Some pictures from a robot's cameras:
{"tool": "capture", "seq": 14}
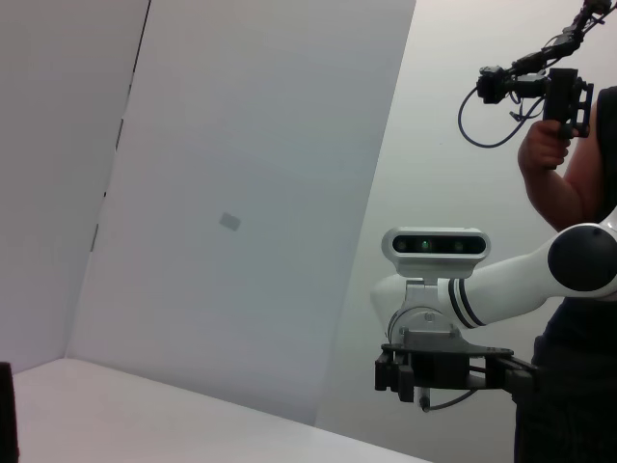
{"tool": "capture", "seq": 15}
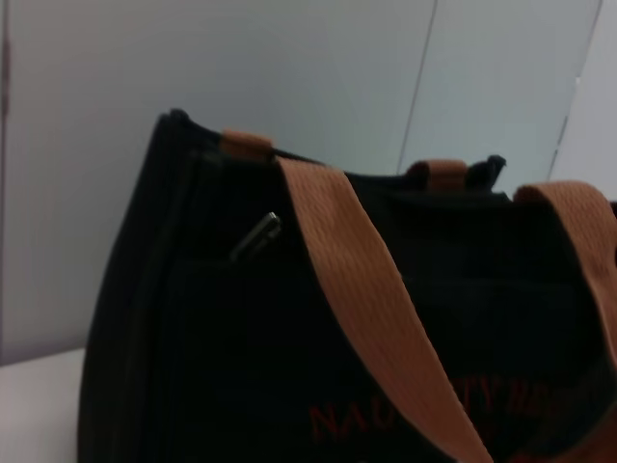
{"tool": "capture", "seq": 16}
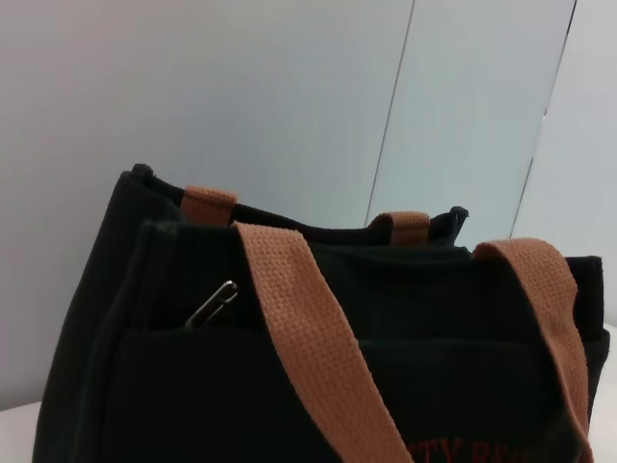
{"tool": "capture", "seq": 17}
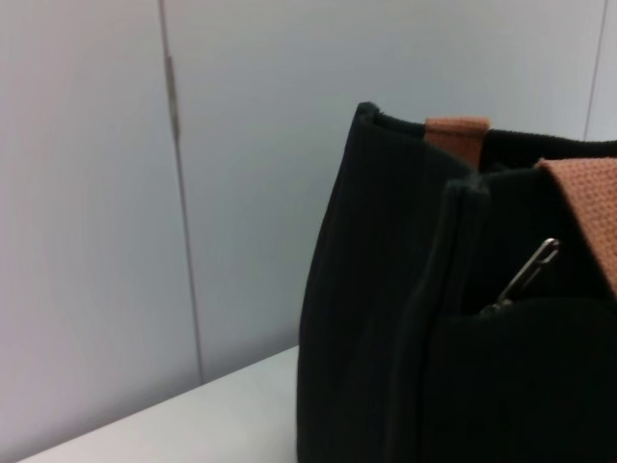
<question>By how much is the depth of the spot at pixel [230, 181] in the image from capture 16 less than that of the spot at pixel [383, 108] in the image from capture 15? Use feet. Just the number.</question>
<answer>0.3</answer>
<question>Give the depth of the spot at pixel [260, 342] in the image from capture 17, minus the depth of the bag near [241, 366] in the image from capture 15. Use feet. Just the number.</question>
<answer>0.8</answer>
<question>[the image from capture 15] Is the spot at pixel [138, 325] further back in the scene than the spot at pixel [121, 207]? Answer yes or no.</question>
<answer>No</answer>
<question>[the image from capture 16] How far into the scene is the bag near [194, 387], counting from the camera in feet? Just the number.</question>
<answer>0.7</answer>
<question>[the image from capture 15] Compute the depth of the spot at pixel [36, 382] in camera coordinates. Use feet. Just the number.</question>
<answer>1.4</answer>
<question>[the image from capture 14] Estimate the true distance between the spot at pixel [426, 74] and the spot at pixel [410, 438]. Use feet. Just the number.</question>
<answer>4.3</answer>
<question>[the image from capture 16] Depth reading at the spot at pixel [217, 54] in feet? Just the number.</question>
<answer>1.5</answer>
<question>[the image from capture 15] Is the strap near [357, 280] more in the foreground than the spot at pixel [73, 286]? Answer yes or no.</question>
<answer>Yes</answer>
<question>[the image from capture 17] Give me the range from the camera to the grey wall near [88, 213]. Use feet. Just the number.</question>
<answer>1.1</answer>
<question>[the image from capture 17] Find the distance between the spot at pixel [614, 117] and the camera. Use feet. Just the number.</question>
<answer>1.9</answer>
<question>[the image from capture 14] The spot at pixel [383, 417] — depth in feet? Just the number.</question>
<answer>7.1</answer>
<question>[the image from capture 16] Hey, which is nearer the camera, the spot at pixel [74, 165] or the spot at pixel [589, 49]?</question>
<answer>spot at pixel [74, 165]</answer>
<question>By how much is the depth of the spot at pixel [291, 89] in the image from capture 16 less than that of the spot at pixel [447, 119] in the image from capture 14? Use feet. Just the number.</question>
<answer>5.2</answer>
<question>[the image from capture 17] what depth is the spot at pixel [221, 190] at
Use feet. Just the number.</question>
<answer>1.3</answer>
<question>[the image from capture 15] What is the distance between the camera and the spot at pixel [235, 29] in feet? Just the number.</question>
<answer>1.5</answer>
